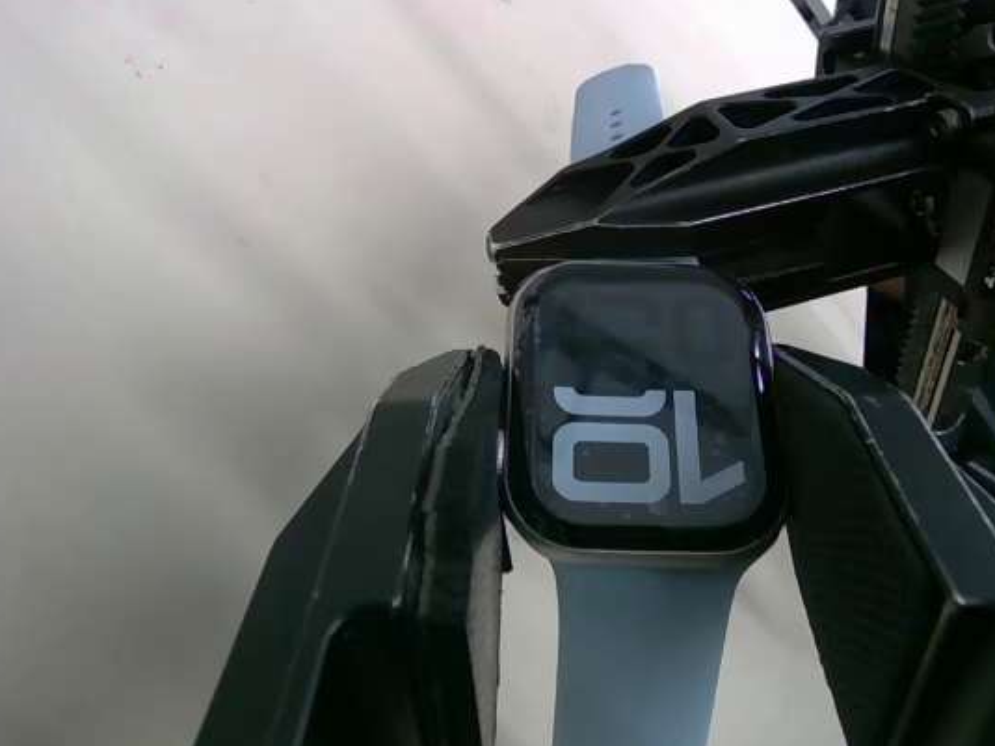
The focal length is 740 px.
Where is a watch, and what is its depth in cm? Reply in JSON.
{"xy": [642, 475], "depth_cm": 8.4}
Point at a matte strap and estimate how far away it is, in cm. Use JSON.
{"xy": [642, 629], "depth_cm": 8.7}
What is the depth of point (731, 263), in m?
0.111
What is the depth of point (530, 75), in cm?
25.0
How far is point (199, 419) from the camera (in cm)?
13.3
